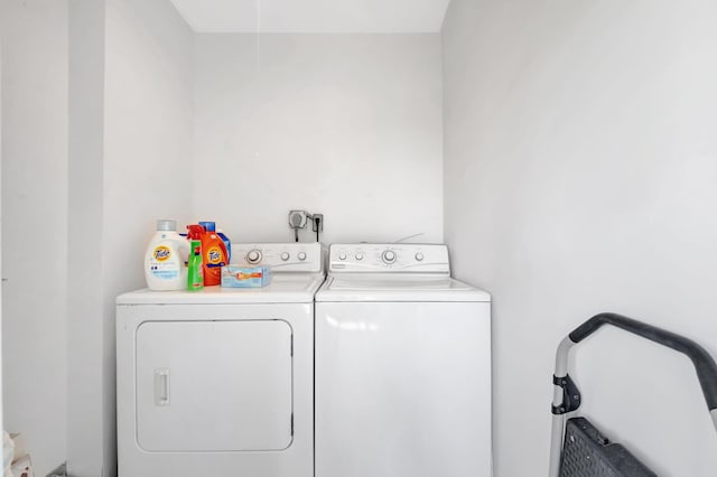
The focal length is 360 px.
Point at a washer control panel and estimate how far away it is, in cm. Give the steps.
Pixel: (389, 258)
Endpoints: (328, 255), (447, 259)
Span in pixels = sqrt((447 - 328)^2 + (259 - 255)^2) = 119 px
Physical span ≈ 64.9 cm
Depth = focal length * physical span / span in pixels = 360 * 64.9 / 119 = 196.3 cm
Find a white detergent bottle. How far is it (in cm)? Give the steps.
Pixel: (166, 259)
Endpoints: (165, 289), (167, 220)
Span in pixels = sqrt((167 - 165)^2 + (289 - 220)^2) = 69 px
Physical span ≈ 28.5 cm
Depth = focal length * physical span / span in pixels = 360 * 28.5 / 69 = 148.7 cm
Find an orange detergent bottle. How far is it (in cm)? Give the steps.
Pixel: (213, 256)
Endpoints: (212, 231), (214, 284)
Span in pixels = sqrt((214 - 212)^2 + (284 - 231)^2) = 53 px
Physical span ≈ 24.6 cm
Depth = focal length * physical span / span in pixels = 360 * 24.6 / 53 = 167.1 cm
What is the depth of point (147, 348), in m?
1.37
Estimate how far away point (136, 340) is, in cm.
136.8
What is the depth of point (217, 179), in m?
2.20
